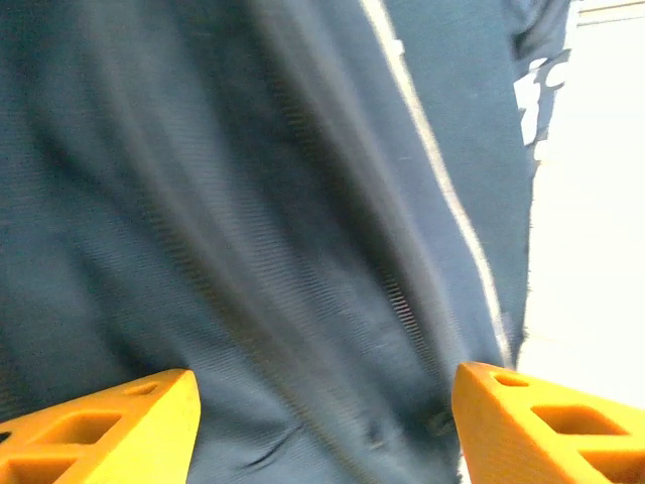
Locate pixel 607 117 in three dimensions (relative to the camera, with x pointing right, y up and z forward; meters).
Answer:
(0.456, 0.192, 0.613)

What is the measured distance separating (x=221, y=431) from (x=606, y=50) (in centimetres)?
79.3

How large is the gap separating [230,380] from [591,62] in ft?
2.556

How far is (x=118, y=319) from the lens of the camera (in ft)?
0.282

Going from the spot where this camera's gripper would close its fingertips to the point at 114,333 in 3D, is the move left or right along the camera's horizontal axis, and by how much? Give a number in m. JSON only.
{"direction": "left", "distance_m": 0.046}

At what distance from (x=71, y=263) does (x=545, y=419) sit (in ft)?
0.324

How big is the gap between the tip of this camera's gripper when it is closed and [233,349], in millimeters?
23

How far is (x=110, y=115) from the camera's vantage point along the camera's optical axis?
7.9 cm

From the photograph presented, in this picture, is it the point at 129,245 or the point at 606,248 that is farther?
the point at 606,248

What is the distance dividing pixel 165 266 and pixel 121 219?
14mm

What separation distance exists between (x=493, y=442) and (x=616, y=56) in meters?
0.766

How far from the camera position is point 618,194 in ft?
1.961

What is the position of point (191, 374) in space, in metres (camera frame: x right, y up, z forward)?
(-0.030, -0.032, 0.091)

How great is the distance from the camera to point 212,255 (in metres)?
0.089

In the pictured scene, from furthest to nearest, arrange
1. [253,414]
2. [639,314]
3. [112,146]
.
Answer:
[639,314] > [253,414] > [112,146]

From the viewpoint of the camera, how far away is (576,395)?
0.072 meters

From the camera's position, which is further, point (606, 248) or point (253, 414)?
point (606, 248)

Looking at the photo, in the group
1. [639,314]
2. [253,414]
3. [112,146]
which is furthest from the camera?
[639,314]

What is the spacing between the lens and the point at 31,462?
0.195 ft

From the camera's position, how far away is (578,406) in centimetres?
7.0

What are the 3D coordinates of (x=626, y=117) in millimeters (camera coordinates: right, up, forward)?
(474, 188, 598)

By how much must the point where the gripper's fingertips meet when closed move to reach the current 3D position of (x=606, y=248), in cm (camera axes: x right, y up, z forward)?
(44.5, 2.0, 50.8)

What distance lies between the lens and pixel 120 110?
7.9cm

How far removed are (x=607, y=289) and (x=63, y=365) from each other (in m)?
0.719

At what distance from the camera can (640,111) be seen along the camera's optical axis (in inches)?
23.15

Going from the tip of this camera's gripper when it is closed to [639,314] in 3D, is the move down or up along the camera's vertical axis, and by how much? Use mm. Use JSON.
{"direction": "down", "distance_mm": 75}

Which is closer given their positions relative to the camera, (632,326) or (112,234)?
(112,234)
